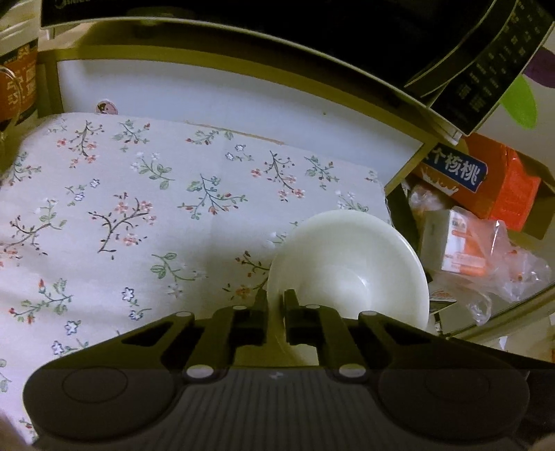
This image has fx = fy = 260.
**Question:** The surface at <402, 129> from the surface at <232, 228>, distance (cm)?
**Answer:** Approximately 24.0 cm

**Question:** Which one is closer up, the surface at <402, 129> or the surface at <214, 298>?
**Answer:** The surface at <214, 298>

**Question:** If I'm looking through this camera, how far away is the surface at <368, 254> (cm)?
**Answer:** Approximately 17.3 cm

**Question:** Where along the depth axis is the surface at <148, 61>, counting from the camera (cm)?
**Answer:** Approximately 18.9 cm

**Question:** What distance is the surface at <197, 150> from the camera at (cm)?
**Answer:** Approximately 22.4 cm

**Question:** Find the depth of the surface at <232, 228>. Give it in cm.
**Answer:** Approximately 19.7 cm

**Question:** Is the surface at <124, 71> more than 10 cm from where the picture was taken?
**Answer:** Yes

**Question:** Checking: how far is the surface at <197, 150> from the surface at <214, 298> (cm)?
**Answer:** Approximately 13.8 cm

